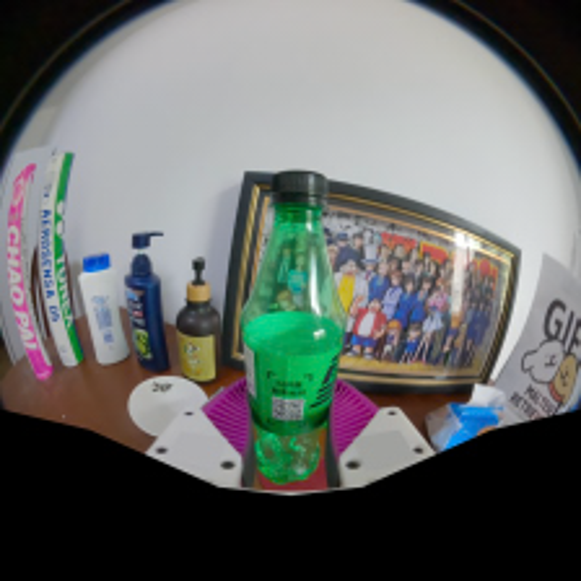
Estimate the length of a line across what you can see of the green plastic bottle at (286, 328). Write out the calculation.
Physical size ≈ 4.4 cm
Edge pixels: (242, 328), (343, 328)
Apparent size = 343 - 242 = 101 px
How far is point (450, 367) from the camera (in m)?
0.37
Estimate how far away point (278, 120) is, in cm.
35.7
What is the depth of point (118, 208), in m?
0.44
